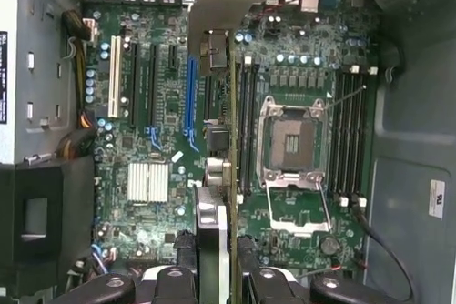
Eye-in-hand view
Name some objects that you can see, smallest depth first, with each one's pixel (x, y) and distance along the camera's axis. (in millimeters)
1. white PCI slot: [116, 52], 379 mm
2. black RAM slot: [172, 58], 389 mm
3. blue PCIe slot: [188, 130], 392 mm
4. black RAM slot: [135, 78], 393 mm
5. black RAM slot: [208, 83], 393 mm
6. black RAM slot: [152, 95], 395 mm
7. black RAM slot: [365, 80], 395 mm
8. black RAM slot: [345, 116], 398 mm
9. black RAM slot: [242, 140], 398 mm
10. black RAM slot: [250, 157], 400 mm
11. black RAM slot: [349, 165], 400 mm
12. black RAM slot: [333, 182], 401 mm

